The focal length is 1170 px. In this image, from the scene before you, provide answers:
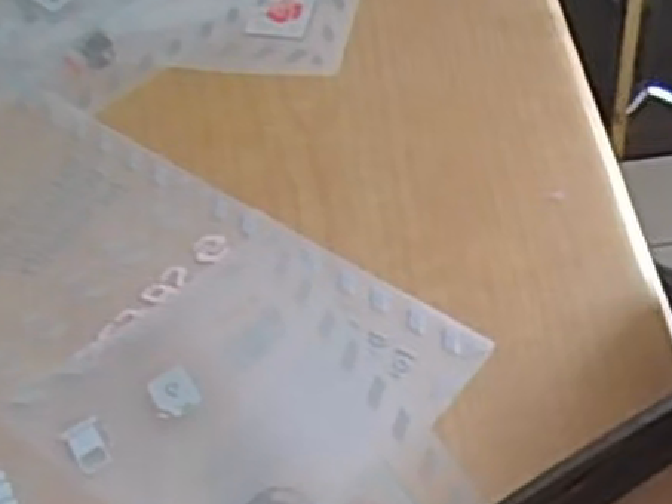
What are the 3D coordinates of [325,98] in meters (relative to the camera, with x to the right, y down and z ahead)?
(-0.003, -0.050, 0.378)

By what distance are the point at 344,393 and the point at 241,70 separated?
13.9 centimetres

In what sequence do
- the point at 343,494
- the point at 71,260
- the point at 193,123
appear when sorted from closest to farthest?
the point at 343,494 → the point at 71,260 → the point at 193,123

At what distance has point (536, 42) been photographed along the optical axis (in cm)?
39.0

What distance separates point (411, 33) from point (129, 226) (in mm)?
121

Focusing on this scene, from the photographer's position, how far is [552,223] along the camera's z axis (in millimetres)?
338

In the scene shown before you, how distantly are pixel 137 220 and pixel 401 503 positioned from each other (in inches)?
4.99

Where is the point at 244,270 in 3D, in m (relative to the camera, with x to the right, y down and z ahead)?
(-0.025, 0.005, 0.318)

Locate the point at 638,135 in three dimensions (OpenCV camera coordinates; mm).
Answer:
(368, -142, 1409)

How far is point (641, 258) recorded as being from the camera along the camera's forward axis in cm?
32.9

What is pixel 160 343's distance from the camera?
0.317 m

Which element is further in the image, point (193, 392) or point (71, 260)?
point (71, 260)

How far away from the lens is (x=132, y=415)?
0.306 meters

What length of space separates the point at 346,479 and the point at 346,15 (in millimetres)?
183

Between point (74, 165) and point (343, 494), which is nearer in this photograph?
point (343, 494)

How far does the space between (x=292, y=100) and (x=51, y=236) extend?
0.088m

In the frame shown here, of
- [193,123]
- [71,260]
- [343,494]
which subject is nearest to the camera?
[343,494]

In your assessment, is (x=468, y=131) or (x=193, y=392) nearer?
(x=193, y=392)

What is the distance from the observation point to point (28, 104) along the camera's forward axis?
0.389 metres

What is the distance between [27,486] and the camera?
29.7 cm

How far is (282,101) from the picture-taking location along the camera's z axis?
379 mm

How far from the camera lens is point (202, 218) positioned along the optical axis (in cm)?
34.9

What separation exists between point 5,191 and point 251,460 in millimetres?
129
